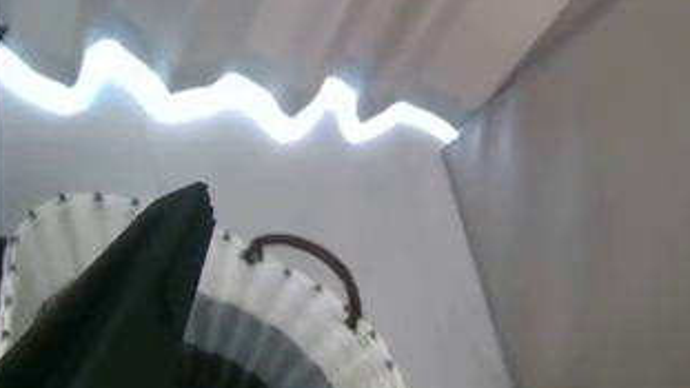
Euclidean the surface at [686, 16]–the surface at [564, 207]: 0.40 m
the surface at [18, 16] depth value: 1.21 m
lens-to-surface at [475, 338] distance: 1.40 m
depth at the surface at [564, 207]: 1.33 m
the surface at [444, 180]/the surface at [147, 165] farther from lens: the surface at [444, 180]
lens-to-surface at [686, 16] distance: 1.15 m
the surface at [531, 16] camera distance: 1.30 m
